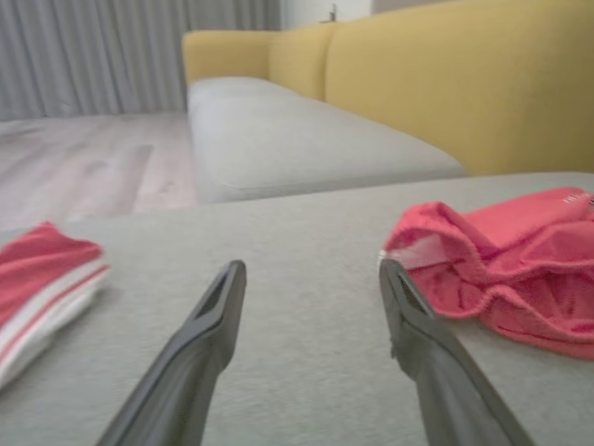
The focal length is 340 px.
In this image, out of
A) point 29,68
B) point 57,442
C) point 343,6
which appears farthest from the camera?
point 29,68

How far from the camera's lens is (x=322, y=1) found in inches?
92.64

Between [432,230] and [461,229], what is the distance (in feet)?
0.09

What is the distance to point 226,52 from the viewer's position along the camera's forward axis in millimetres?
2616

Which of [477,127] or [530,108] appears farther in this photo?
[477,127]

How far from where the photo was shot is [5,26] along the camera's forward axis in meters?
2.85

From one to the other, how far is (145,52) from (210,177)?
125.34 inches

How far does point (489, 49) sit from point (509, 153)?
224 mm

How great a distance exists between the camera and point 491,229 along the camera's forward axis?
25.9 cm

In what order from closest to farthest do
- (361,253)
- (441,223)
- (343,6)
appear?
(441,223) < (361,253) < (343,6)

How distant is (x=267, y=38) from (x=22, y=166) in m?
1.84

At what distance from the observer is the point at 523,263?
22.6cm

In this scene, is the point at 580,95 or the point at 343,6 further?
the point at 343,6

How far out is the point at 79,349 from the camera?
0.21 meters

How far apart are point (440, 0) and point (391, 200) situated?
1246 mm

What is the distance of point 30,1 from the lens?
9.334 feet

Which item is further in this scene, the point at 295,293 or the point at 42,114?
the point at 42,114

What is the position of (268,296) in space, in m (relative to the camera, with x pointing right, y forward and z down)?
(-0.021, 0.249, 0.055)

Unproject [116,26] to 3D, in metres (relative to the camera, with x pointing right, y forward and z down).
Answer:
(-1.585, 3.081, -1.727)

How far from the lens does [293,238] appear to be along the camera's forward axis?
0.33m

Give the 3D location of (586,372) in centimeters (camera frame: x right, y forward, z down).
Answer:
(17.7, 18.8, 9.1)

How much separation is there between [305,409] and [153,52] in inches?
147.19

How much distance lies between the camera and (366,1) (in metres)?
1.79
